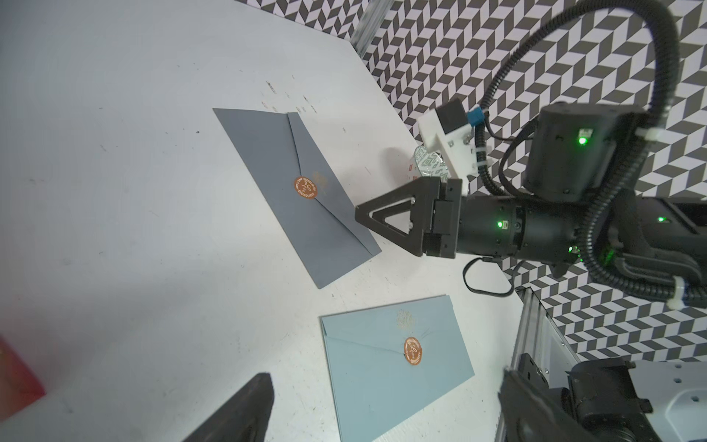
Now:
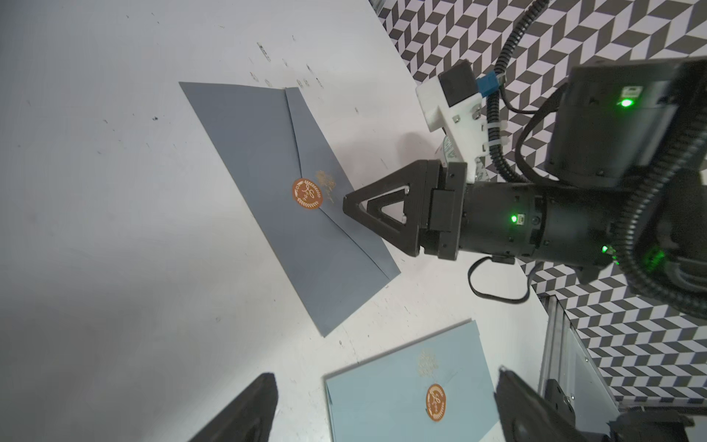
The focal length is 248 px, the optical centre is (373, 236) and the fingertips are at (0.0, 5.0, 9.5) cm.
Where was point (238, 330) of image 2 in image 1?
[256, 275]
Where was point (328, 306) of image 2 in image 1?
[323, 268]
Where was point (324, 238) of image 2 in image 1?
[319, 220]
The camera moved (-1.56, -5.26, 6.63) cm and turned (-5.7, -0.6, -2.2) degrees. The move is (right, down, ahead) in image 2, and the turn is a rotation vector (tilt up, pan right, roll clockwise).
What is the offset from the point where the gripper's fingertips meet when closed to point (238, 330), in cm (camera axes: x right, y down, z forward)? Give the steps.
Same point in image 1: (256, 275)
Lens distortion: small
With the camera's turn undone = (256, 275) rotated by (5.7, 0.6, 2.2) degrees = (259, 246)
Disparity in y = 246 - 330 = -84 px
Pixels from centre = 246 - 236 = 10 px
Depth = (focal length · move down - pixels from centre · move ahead) / disparity = (248 · (-5.26) - 10 · 6.63) / (-84) = (-1304.48 - 66.3) / (-84) = -1370.78 / (-84) = 16.3 cm
Right of the camera ≈ -9.0 cm
Down from the camera ≈ 5.8 cm
Offset = (right, down, depth) - fingertips = (-9.0, 5.8, 16.3) - (0.0, 5.0, 9.5) = (-9.0, 0.8, 6.8) cm
If I closed now, would that point be between the fingertips? no
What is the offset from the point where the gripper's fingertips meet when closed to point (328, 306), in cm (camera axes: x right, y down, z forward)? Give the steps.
Same point in image 1: (323, 268)
Lens distortion: small
With the camera's turn undone = (323, 268) rotated by (5.7, 0.6, 2.2) degrees = (325, 241)
Disparity in y = 241 - 306 = -65 px
Pixels from centre = 241 - 236 = 5 px
Depth = (focal length · move down - pixels from centre · move ahead) / disparity = (248 · (-5.26) - 5 · 6.63) / (-65) = (-1304.48 - 33.15) / (-65) = -1337.63 / (-65) = 20.6 cm
Right of the camera ≈ -3.8 cm
Down from the camera ≈ 5.4 cm
Offset = (right, down, depth) - fingertips = (-3.8, 5.4, 20.6) - (0.0, 5.0, 9.5) = (-3.8, 0.4, 11.1) cm
If I closed now, would that point be between the fingertips? no
